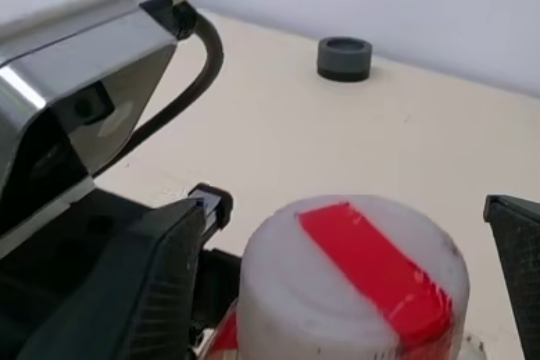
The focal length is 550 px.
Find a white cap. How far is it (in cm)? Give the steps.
Position in the image: (351, 306)
Opposite edges: (238, 314), (464, 314)
Apparent size = 464 − 238 = 226 px
Real size ≈ 4.1 cm
Depth = focal length × real size / apparent size = 550 × 4.1 / 226 = 10.0 cm
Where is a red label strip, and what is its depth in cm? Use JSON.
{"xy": [414, 306], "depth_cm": 9.5}
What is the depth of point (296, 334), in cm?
9.1
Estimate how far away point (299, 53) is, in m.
0.730
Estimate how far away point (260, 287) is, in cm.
9.9
